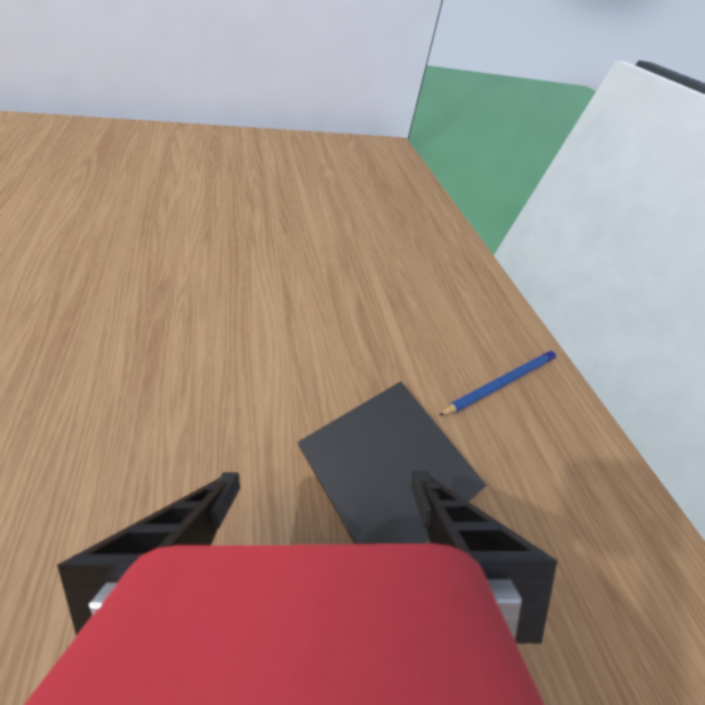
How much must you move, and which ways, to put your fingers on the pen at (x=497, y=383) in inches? 4.7 inches to the right, 0.5 inches up and 3.6 inches forward.
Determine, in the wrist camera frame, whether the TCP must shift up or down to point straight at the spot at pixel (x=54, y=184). Up.
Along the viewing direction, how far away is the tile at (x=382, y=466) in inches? Approximately 6.8 inches.
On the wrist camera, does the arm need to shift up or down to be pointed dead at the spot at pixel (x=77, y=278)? Up.
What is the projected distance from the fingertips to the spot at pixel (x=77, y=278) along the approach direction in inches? Approximately 4.9 inches.
